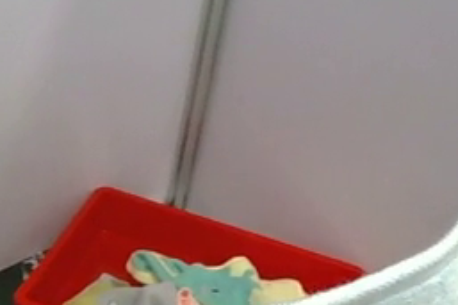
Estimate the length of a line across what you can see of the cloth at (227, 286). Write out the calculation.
True size ≈ 24.7 cm
Edges: (138, 280), (304, 292)
Size in pixels = sqrt((304 - 138)^2 + (292 - 280)^2) = 166 px
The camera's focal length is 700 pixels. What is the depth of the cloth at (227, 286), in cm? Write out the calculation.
Distance = focal length * true size / size in pixels = 700 * 24.7 / 166 = 104.2 cm
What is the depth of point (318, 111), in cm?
101.9
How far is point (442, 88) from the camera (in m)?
0.896
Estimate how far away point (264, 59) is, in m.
1.038
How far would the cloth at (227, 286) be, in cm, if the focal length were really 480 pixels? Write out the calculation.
Distance = focal length * true size / size in pixels = 480 * 24.7 / 166 = 71.4 cm
